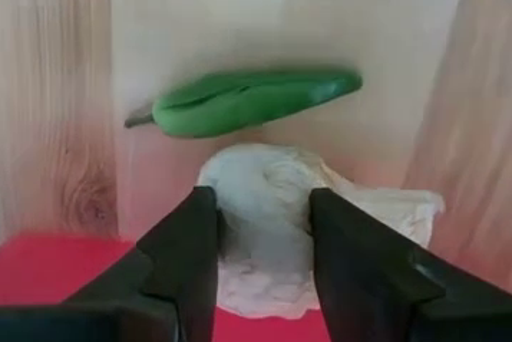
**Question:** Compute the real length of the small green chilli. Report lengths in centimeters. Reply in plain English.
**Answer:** Roughly 6.2 centimetres.

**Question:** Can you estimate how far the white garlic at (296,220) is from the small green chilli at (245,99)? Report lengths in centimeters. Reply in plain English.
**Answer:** Estimated: 3.3 centimetres.

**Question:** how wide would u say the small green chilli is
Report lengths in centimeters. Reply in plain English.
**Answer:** Around 1.5 centimetres across.

